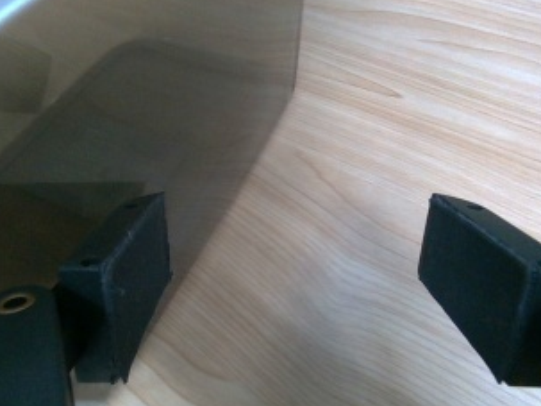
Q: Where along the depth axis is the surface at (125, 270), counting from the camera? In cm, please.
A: 7.3 cm
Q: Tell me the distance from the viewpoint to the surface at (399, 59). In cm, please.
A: 21.1 cm
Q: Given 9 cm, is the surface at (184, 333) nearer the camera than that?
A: no
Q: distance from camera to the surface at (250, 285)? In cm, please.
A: 14.9 cm
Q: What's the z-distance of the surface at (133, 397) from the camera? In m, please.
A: 0.130 m
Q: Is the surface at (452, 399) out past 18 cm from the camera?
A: no
